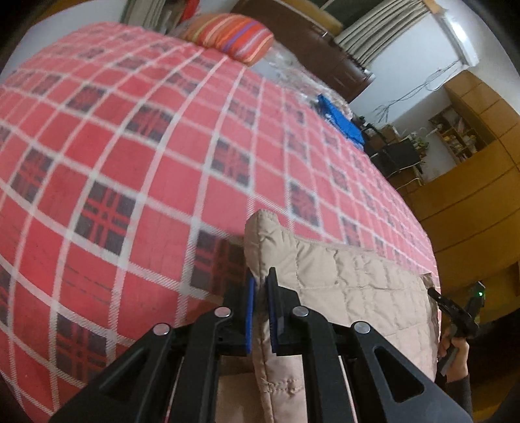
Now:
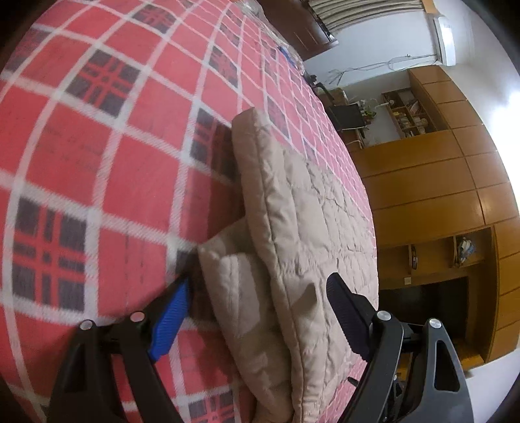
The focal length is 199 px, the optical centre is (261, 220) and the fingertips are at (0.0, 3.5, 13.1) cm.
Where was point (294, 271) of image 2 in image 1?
[286, 389]
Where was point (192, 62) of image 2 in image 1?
[190, 172]
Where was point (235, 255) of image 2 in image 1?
[222, 378]
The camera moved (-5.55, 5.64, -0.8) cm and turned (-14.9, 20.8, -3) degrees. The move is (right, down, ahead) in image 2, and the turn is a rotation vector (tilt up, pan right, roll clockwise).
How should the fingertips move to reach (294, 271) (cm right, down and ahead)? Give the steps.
Same point in image 1: (286, 389)
Lens distortion: large, but it has little effect on this depth
Corrected for the turn = (286, 389) rotated by (14.9, -20.8, 3) degrees = (208, 317)
Disparity in x = 208 - 294 = -86 px
Pixels from centre = 208 - 261 = -53 px
Depth = (focal length * move right - pixels from centre * move ahead) / disparity = (199 * (-5.55) - (-53) * (-0.8)) / (-86) = (-1104.45 - 42.4) / (-86) = -1146.85 / (-86) = 13.3 cm
Right of the camera = (x - centre x) * depth / focal length = (294 - 261) * 13.3 / 199 = 2.2 cm
Down from the camera = (y - centre y) * depth / focal length = (271 - 220) * 13.3 / 199 = 3.4 cm
From the fingertips = (right, down, depth) - fingertips = (2.2, 3.4, 13.3) - (0.0, 3.5, 13.1) = (2.2, -0.1, 0.2) cm
Between the fingers? maybe
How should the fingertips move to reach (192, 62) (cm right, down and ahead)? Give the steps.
Same point in image 1: (190, 172)
Lens distortion: too large to triangulate
Estimated depth ≈ 13.6 cm
Right of the camera ≈ -6.6 cm
Down from the camera ≈ -15.0 cm
From the fingertips = (right, down, depth) - fingertips = (-6.6, -15.0, 13.6) - (0.0, 3.5, 13.1) = (-6.6, -18.5, 0.5) cm
Between the fingers? no
